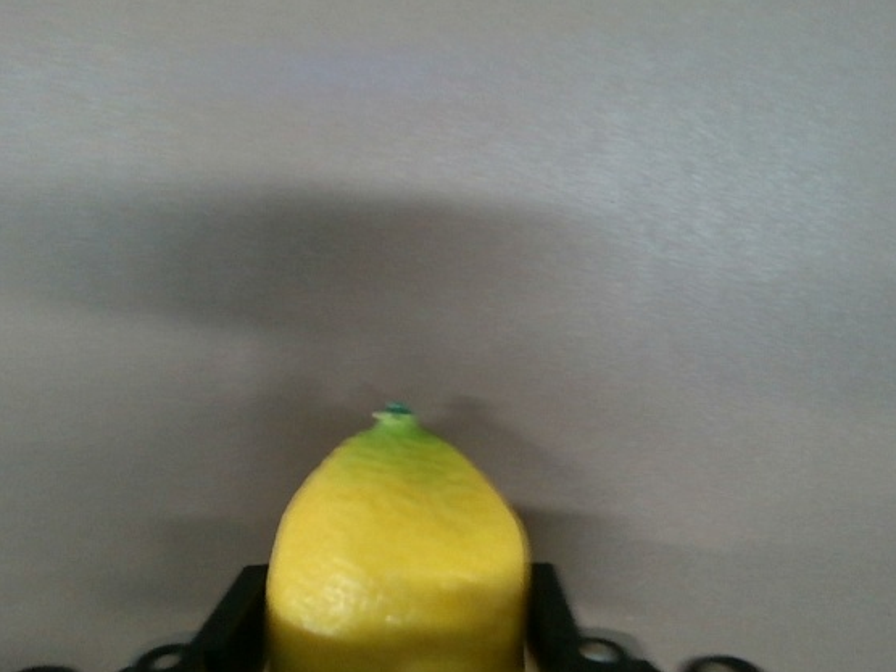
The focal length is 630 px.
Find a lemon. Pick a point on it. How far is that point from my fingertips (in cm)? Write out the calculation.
Where the fingertips would meet: at (399, 587), depth ≈ 16.4 cm
Lemon: at (398, 571), depth ≈ 12.0 cm
Ahead = object depth − fingertip depth = 12.0 − 16.4 = -4.4 cm
Right of the fingertips ≈ 0.3 cm
Down from the fingertips ≈ -1.9 cm
Straight-line distance = √(ahead² + right² + down²) = √((-4.4)² + 0.3² + (-1.9)²) = 4.8 cm
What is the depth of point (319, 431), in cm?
16.8
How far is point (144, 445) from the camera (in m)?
0.17
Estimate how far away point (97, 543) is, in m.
0.18
